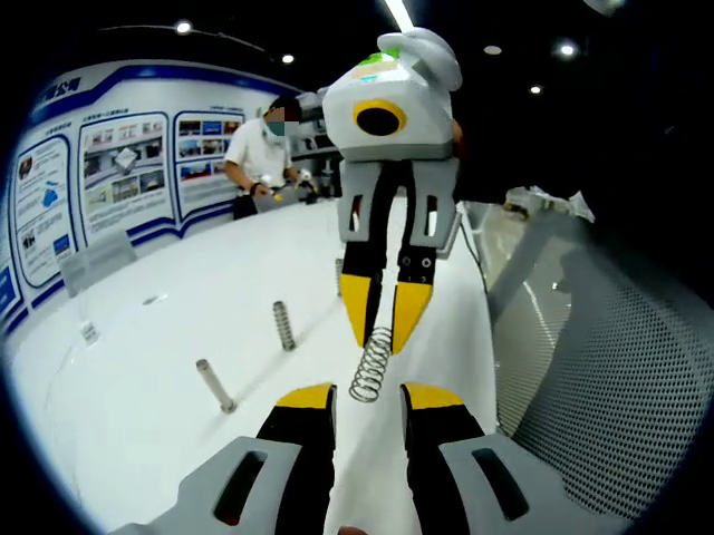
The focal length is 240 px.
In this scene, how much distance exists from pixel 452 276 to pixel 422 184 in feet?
0.965

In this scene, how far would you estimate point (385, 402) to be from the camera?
181 mm

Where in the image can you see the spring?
(372, 366)

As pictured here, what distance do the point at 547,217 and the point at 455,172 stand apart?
0.222 m

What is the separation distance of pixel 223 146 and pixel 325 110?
264.7 cm

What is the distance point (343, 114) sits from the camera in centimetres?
10.3

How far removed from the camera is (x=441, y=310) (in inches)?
12.16

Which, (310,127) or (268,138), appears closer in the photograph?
(268,138)

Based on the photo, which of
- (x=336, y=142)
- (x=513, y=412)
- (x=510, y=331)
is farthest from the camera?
(x=510, y=331)

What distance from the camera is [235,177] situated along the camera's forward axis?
113.2 centimetres

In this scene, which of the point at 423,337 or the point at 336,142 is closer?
the point at 336,142

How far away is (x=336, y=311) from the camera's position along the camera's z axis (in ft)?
1.045

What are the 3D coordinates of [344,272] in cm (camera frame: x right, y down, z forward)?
(-1.2, -0.1, 15.1)

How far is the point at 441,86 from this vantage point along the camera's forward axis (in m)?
0.099

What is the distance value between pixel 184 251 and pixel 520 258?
3.135 feet

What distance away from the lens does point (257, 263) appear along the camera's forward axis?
0.501 metres

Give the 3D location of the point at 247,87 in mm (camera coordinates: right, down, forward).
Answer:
(-1366, -2190, 1874)

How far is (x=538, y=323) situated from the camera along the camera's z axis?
20.8cm
